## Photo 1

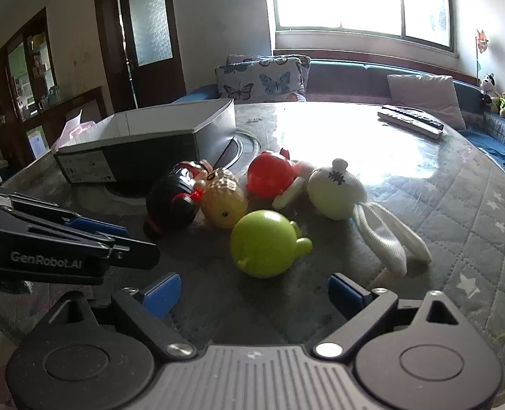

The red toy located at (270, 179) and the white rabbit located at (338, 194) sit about 3 inches from each other.
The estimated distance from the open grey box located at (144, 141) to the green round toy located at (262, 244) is 9 inches.
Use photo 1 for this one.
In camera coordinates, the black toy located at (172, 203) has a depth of 8 inches.
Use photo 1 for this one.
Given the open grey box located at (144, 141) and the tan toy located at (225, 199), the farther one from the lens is the open grey box.
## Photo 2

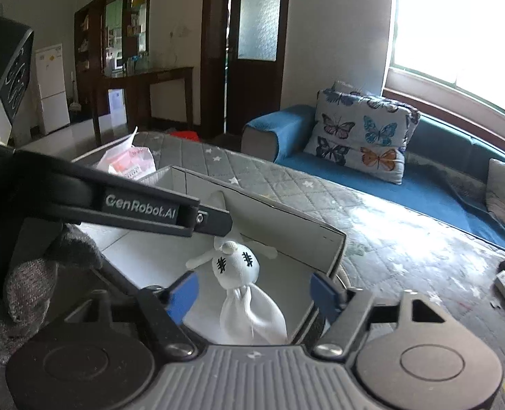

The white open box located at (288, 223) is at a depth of 12 inches.
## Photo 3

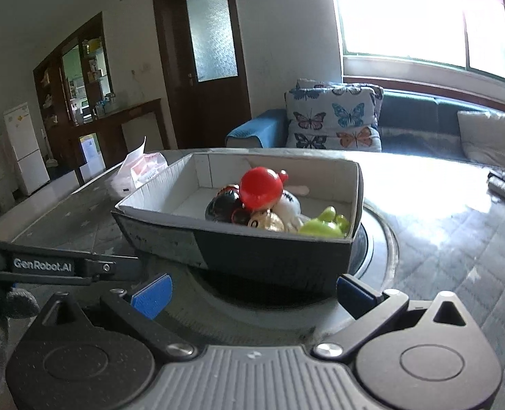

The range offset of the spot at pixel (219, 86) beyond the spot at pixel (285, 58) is 20 inches.
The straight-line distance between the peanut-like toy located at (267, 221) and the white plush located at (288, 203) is 2 inches.
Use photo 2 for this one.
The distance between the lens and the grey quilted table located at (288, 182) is 20 inches.
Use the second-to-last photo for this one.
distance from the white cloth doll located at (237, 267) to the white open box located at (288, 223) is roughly 4 inches
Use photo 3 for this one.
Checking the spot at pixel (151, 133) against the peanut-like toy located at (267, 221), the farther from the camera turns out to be the spot at pixel (151, 133).
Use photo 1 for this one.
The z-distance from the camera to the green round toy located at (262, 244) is 7 inches.
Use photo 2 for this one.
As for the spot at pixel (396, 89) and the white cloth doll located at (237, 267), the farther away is the spot at pixel (396, 89).
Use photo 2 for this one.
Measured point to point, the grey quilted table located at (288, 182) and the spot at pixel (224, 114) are 89 inches apart.
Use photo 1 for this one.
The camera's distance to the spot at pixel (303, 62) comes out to 61 inches.
